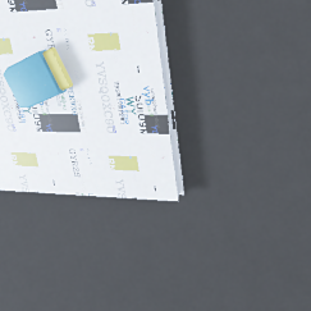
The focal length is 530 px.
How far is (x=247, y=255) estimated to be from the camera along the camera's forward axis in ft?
1.16

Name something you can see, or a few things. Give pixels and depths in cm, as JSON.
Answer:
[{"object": "plug", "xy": [37, 78], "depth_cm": 34.8}, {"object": "book", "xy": [60, 132], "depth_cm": 36.8}]

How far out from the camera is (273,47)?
11.73 inches

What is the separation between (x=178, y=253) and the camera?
14.86 inches

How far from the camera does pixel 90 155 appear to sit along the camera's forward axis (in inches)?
14.34

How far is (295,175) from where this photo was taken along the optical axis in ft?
1.05

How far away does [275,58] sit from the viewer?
0.30 m
